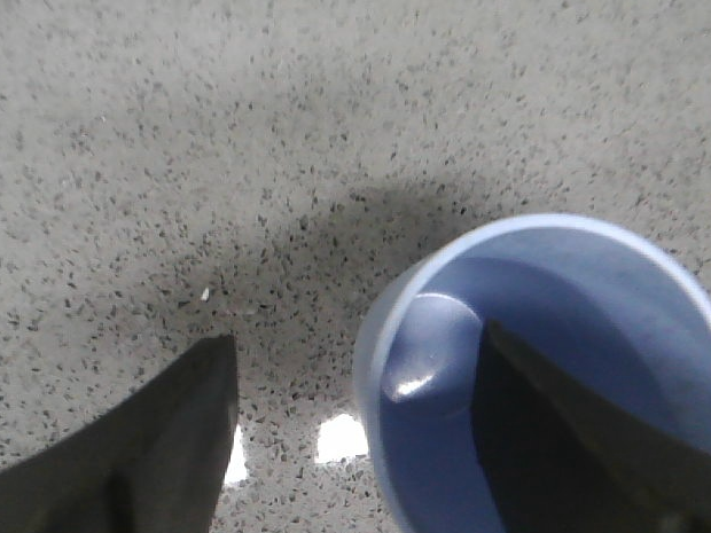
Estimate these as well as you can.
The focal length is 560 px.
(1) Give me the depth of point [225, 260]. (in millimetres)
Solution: 209
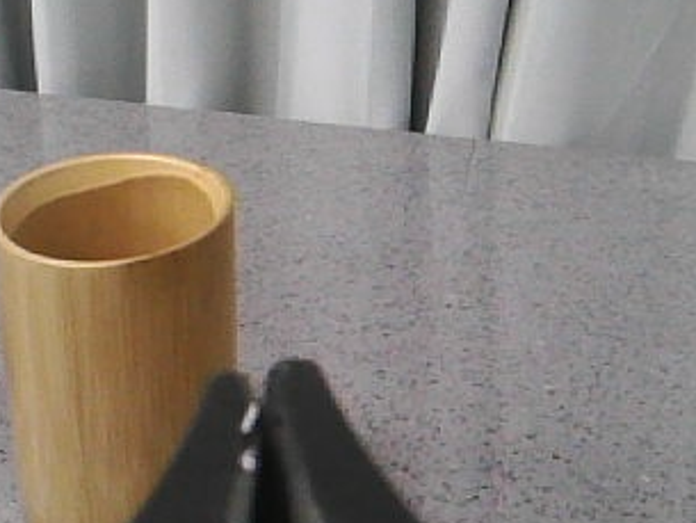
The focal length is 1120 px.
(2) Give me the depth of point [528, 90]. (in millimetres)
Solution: 723
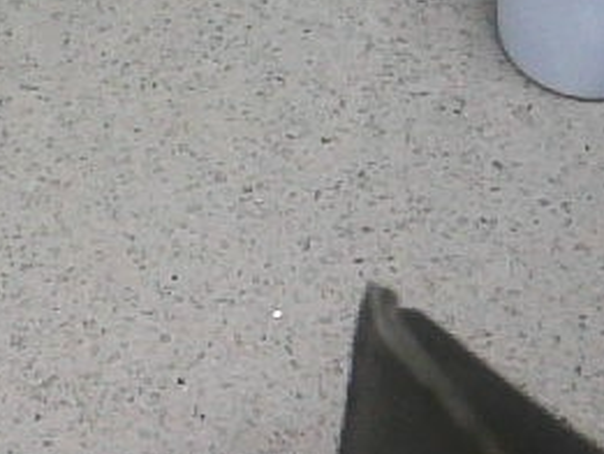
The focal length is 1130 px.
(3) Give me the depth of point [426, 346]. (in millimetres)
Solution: 110
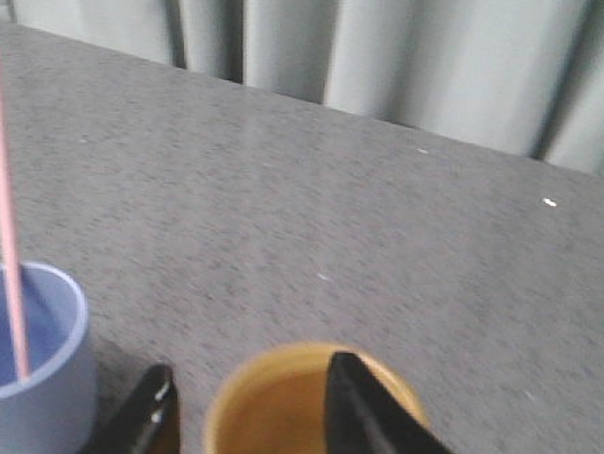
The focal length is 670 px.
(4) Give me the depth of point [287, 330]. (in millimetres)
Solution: 437
